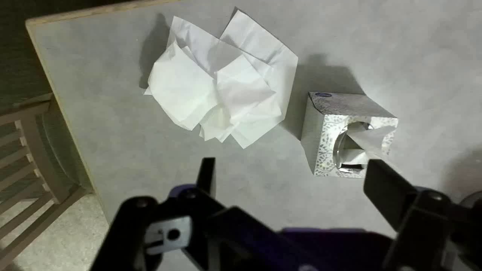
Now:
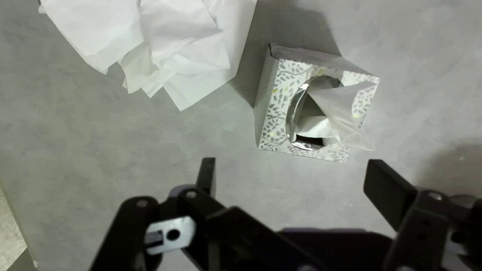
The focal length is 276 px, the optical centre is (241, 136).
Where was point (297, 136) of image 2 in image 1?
[342, 164]
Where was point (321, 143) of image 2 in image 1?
[360, 167]
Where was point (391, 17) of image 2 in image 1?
[401, 62]
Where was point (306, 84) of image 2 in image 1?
[345, 128]
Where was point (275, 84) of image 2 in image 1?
[323, 131]
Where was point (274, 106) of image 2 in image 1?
[323, 145]
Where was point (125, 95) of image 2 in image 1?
[201, 142]
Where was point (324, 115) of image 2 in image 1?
[361, 149]
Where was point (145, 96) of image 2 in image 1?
[217, 141]
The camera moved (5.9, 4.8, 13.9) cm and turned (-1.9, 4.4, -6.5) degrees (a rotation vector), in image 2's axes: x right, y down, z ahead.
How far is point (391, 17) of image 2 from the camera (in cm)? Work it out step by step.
Same point in image 1: (401, 62)
Lens distortion: small
With the camera's turn undone = (401, 62) rotated by (1.9, -4.4, 6.5) degrees = (383, 72)
Shift in y = 72 - 17 = 55 px
Pixels from centre = 72 - 136 = -64 px
Depth = (focal length * move down - pixels from centre * move ahead) / shift = (276 * 4.8 - (-64) * 13.9) / 55 = (1324.8 - (-889.6)) / 55 = 2214.4 / 55 = 40.3 cm
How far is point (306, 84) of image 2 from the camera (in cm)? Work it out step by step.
Same point in image 1: (345, 128)
Lens distortion: small
With the camera's turn undone = (345, 128) rotated by (1.9, -4.4, 6.5) degrees = (322, 130)
Shift in y = 130 - 84 = 46 px
Pixels from centre = 130 - 136 = -6 px
Depth = (focal length * move down - pixels from centre * move ahead) / shift = (276 * 4.8 - (-6) * 13.9) / 46 = (1324.8 - (-83.4)) / 46 = 1408.2 / 46 = 30.6 cm
